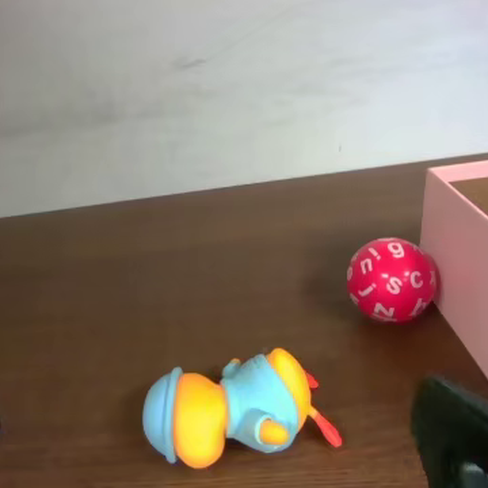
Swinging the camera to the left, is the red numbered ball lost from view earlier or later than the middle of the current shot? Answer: Earlier
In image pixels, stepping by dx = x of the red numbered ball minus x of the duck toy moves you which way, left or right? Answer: Right
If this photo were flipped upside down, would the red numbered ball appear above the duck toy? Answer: No
